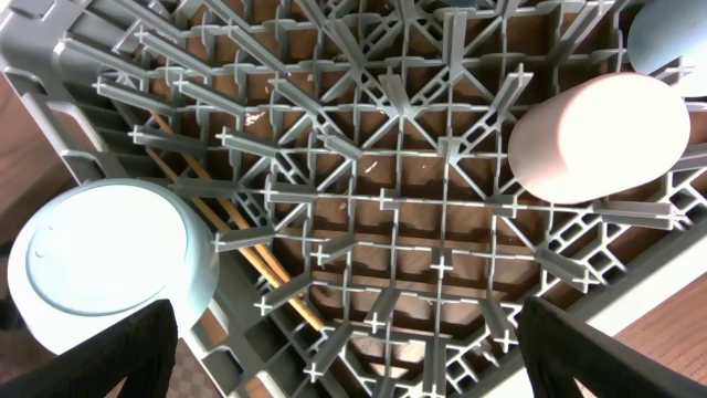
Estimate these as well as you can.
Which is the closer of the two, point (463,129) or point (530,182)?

Point (530,182).

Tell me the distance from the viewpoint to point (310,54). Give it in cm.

32.0 cm.

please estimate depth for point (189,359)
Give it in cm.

35.3 cm.

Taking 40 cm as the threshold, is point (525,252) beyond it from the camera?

No.

